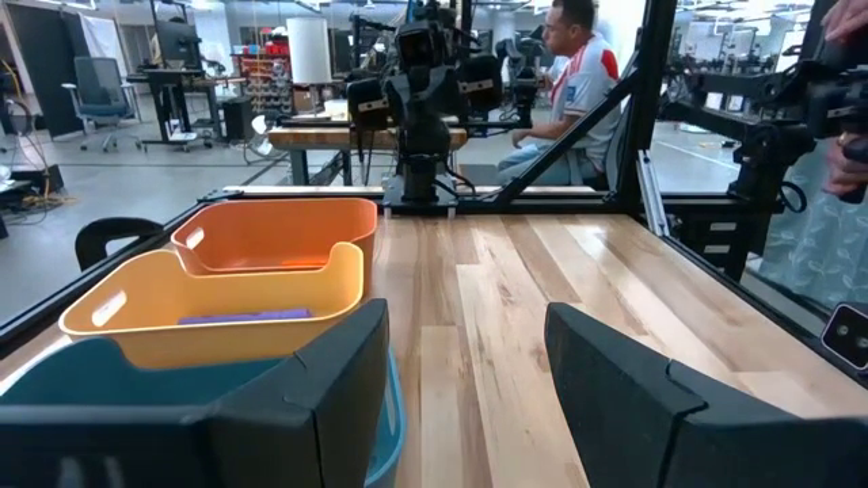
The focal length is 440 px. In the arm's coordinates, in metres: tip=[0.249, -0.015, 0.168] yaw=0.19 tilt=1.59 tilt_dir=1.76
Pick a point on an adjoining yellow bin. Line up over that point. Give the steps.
Adjoining yellow bin: pixel (133, 307)
Where the gripper would land: below the image
Offset right in the image ≈ -0.265 m
Offset up in the image ≈ 0.229 m
Image right, in the arm's axes = (cos(yaw), sin(yaw)) = (cos(0.19), sin(0.19)) = (0.982, 0.189)
Image up, in the arm's axes = (-sin(yaw), cos(yaw)) = (-0.189, 0.982)
Move = offset right × image right + offset up × image up = -0.265 × (0.982, 0.189) + 0.229 × (-0.189, 0.982) = (-0.304, 0.175) m
Target = tip + move = (0.249, -0.015) + (-0.304, 0.175) = (-0.055, 0.160) m
Distance to move = √((-0.304)² + 0.175²) = 0.351 m
Already lined up (within 0.02 m)? 0.351 ≥ 0.02, so no
